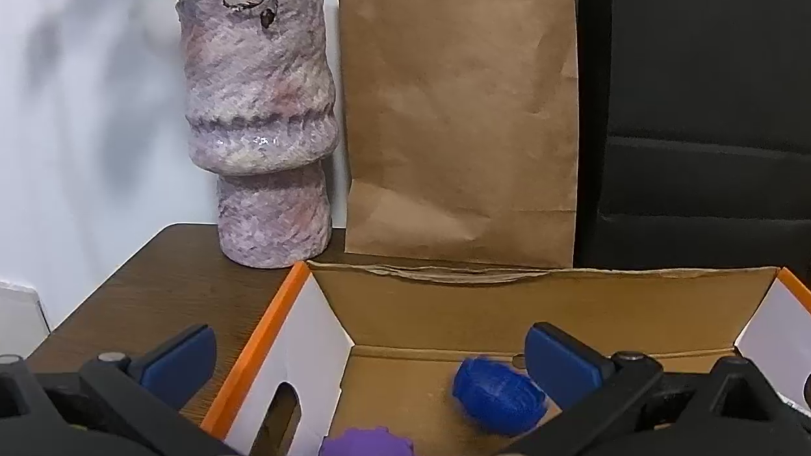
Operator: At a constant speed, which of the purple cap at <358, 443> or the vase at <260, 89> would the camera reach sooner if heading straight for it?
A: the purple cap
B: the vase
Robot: A: the purple cap
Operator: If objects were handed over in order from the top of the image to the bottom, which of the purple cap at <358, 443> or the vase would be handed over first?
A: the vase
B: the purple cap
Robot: A: the vase
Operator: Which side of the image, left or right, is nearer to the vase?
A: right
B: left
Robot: B: left
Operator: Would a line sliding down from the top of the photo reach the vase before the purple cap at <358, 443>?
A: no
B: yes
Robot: B: yes
